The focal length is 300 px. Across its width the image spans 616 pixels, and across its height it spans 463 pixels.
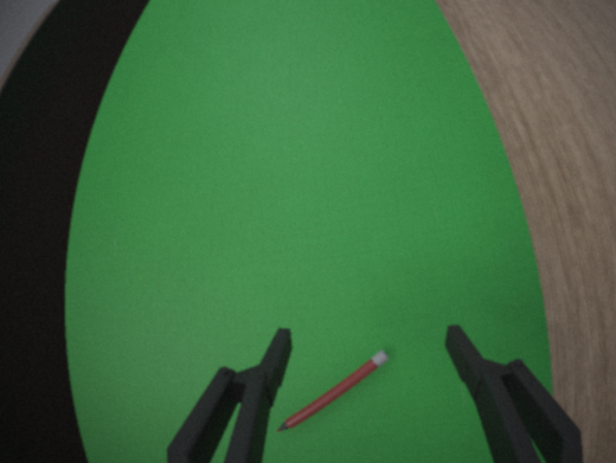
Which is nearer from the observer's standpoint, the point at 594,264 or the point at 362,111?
the point at 362,111

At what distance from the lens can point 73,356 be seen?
27.2cm

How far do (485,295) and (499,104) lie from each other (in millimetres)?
1271

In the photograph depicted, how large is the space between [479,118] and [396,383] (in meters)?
0.273

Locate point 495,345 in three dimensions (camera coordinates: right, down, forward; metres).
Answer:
(0.158, 0.105, 0.213)

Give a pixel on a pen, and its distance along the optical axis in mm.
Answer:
(335, 391), 219 mm

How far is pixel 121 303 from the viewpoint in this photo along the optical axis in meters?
0.277

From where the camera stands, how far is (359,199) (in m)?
0.265

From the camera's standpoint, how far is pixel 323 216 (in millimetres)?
266

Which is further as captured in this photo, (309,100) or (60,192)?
(60,192)

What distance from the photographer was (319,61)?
0.313m

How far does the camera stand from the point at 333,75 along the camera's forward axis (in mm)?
305

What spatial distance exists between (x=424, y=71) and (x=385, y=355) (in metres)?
0.299

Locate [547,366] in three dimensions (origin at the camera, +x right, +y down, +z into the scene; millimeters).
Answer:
(214, 135, 197)

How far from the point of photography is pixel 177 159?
30.8cm

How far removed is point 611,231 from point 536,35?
4.111 feet

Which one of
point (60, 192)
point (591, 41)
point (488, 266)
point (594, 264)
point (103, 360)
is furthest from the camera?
point (591, 41)

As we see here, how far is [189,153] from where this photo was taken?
30.7 cm
